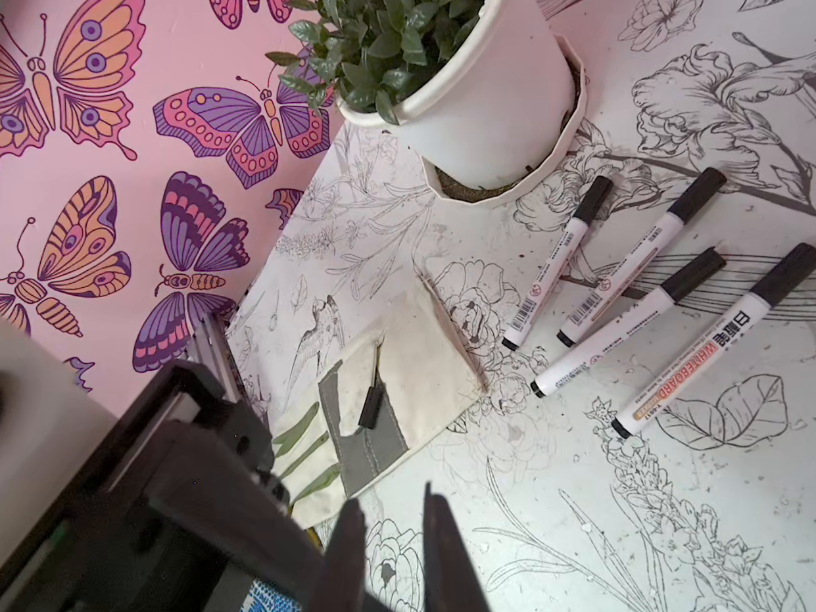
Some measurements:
Q: Which edge of the black pen cap at x=707, y=263, right or left as the camera sees it, should a person grab to hold it at the end nearest the gripper?
A: left
Q: After mirroring the image left-to-right, on which side of the gripper, right or left, would the black pen cap at x=707, y=263 sit?
A: left
